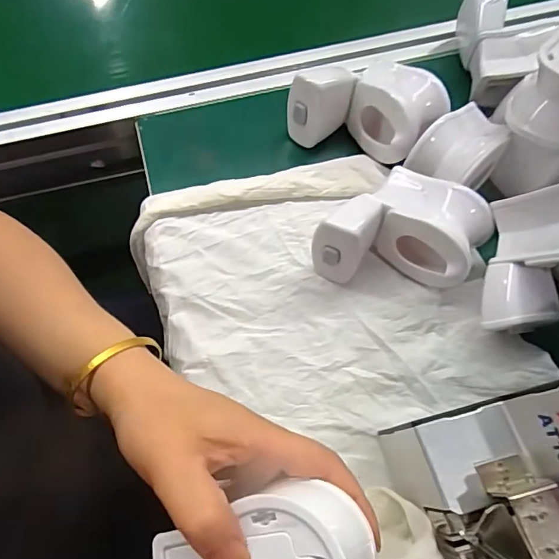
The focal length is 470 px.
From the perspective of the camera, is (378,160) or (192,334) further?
(378,160)

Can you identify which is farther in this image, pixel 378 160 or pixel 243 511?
pixel 378 160

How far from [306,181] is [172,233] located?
126 mm

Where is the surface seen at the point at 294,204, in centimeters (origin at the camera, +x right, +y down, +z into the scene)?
(1.1, -6.6, 41.6)

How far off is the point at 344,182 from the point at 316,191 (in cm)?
2.5

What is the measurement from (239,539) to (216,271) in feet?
0.74

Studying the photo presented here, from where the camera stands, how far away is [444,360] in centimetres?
37.4

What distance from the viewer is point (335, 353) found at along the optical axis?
14.55 inches

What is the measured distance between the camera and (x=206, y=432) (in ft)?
0.73

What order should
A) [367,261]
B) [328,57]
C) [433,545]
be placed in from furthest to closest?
[328,57], [367,261], [433,545]

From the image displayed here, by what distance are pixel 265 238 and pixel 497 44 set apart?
0.27m

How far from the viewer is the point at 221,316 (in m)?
0.38

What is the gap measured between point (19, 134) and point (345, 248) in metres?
0.33

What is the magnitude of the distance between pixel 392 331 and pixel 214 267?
15.2cm

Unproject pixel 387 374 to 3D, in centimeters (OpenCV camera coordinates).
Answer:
(8.0, 7.2, 36.8)

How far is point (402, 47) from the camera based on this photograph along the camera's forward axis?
19.50 inches

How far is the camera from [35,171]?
46.8cm

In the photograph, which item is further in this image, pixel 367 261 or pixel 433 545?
pixel 367 261

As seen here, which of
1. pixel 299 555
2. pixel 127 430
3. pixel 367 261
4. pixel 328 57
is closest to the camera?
pixel 299 555

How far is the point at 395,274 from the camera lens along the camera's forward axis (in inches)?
15.72

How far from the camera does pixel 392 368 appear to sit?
1.212 ft

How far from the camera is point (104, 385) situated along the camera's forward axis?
247 mm

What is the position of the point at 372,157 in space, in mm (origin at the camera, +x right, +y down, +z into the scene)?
(80, -108, 426)
